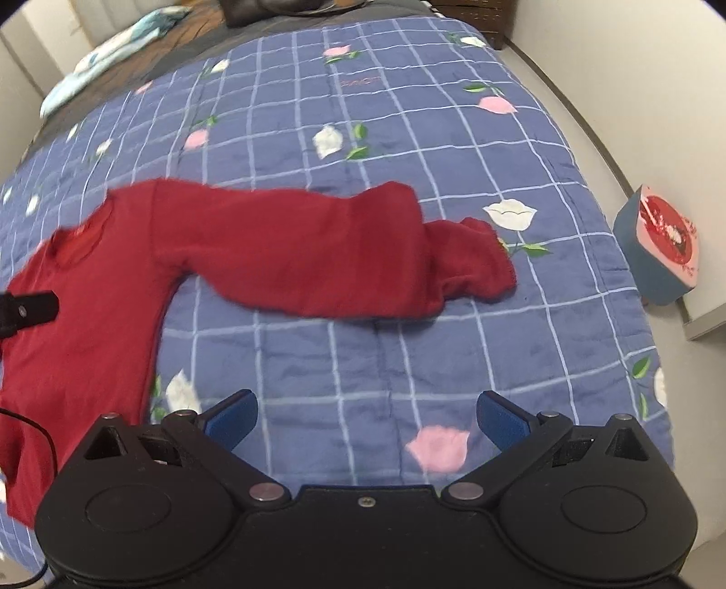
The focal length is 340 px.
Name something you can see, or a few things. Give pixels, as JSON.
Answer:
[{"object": "small box", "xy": [657, 254]}]

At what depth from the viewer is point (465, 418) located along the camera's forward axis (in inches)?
9.53

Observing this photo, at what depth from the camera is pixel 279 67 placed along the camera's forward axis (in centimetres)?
43.2

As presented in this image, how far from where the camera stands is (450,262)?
0.266 m

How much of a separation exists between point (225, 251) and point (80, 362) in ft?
0.734

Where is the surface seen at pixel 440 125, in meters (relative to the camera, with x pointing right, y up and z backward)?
(0.085, 0.219, -0.348)

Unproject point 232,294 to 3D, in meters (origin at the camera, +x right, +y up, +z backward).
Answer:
(-0.123, 0.015, -0.288)

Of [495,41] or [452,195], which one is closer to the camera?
[452,195]

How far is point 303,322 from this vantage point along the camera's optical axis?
0.281 metres

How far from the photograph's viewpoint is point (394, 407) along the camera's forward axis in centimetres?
25.1

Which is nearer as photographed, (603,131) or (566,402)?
(566,402)

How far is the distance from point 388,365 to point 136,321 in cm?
25.8

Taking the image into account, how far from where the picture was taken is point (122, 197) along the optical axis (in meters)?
0.358

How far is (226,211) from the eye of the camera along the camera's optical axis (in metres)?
0.315

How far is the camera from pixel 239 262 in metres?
0.290

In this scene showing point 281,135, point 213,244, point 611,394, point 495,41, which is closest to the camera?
point 611,394

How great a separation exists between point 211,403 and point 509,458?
0.261 metres

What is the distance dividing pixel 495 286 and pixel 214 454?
25.2 cm
